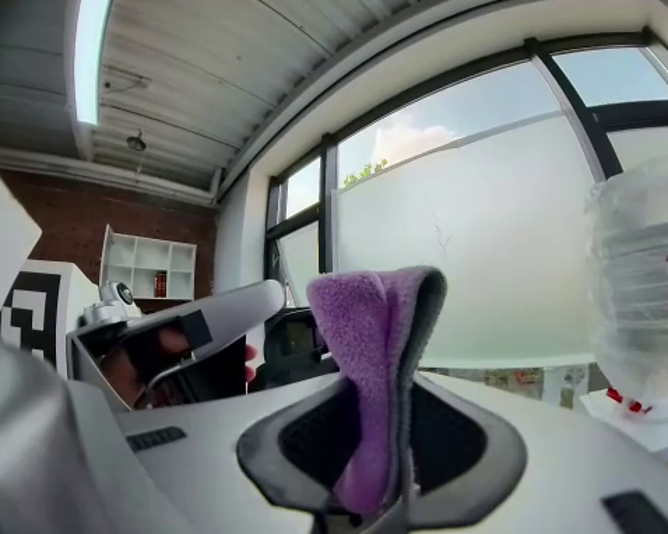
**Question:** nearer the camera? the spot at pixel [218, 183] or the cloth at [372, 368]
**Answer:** the cloth at [372, 368]

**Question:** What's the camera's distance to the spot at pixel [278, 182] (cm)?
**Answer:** roughly 238.9 centimeters

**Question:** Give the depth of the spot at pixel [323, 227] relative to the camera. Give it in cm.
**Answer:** roughly 157.3 centimeters

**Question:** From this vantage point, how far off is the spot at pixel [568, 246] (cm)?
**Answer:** roughly 54.1 centimeters

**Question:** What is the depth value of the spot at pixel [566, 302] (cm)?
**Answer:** roughly 53.2 centimeters

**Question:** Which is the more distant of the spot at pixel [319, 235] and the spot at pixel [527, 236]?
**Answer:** the spot at pixel [319, 235]

